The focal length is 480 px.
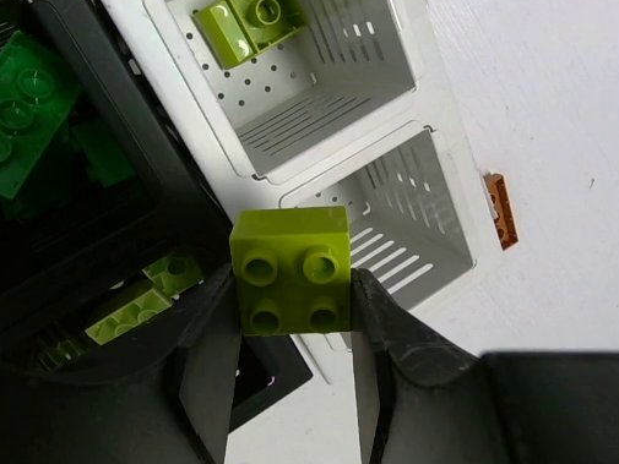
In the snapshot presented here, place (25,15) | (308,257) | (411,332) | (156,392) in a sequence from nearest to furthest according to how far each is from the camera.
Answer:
(156,392) < (411,332) < (308,257) < (25,15)

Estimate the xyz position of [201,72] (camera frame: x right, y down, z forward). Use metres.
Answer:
(-0.036, -0.054, 0.161)

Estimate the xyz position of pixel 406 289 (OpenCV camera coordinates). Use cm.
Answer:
(4.8, 2.8, 23.8)

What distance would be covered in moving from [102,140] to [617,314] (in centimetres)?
51.6

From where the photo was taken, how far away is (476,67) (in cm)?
34.9

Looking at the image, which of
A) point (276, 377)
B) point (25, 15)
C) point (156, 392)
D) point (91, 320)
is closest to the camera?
point (156, 392)

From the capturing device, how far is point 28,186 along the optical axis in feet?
0.73

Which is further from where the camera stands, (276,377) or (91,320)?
(91,320)

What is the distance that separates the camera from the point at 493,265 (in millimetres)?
236

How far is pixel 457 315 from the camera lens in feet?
1.36

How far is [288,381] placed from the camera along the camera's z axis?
21.2 cm

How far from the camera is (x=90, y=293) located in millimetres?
169

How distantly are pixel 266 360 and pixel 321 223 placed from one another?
90 millimetres

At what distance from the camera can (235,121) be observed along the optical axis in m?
0.27

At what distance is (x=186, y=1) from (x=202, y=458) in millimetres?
227

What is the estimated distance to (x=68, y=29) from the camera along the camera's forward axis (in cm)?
14.4

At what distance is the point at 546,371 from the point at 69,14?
0.527 ft

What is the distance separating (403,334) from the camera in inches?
3.57

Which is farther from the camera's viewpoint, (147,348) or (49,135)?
(49,135)

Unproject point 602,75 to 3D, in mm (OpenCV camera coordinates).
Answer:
(245, -131, 394)

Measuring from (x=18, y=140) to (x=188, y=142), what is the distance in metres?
0.07

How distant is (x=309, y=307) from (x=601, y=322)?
1.534ft

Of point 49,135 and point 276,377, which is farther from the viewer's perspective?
point 276,377
